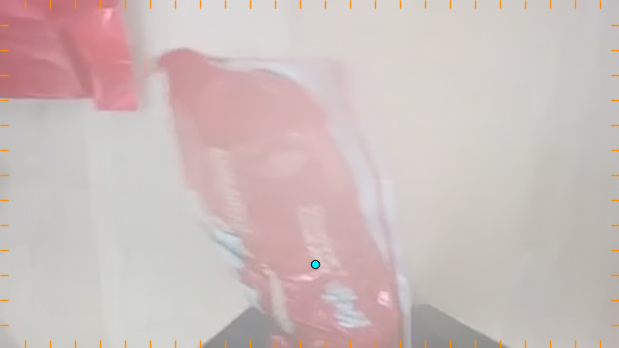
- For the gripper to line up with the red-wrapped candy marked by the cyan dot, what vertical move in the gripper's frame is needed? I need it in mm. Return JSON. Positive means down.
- {"down_mm": -24}
